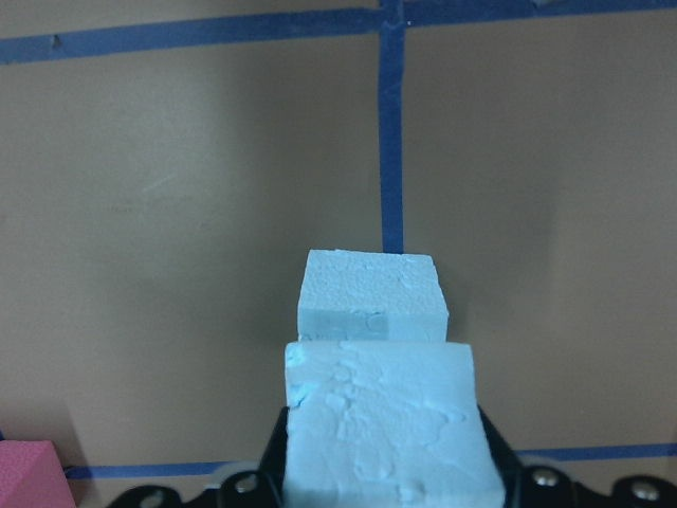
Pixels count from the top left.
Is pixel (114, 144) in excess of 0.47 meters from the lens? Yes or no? No
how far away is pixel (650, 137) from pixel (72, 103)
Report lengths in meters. 0.252
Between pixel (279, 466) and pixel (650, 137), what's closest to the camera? pixel (279, 466)
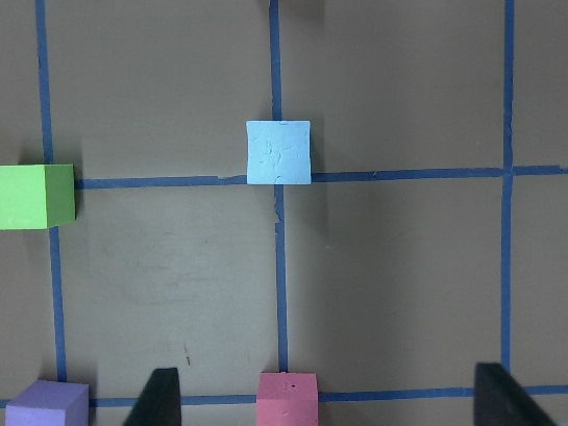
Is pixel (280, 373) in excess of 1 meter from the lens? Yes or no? No
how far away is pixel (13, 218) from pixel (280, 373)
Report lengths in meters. 0.310
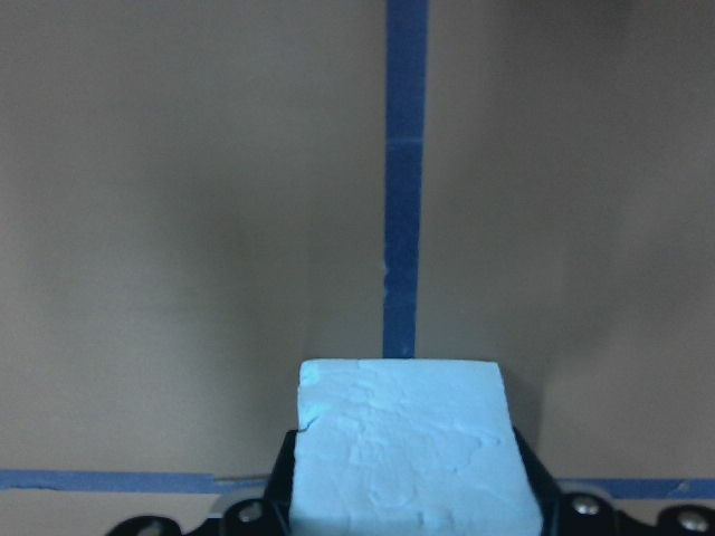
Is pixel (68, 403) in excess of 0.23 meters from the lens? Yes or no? No
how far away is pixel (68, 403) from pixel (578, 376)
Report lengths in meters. 0.168
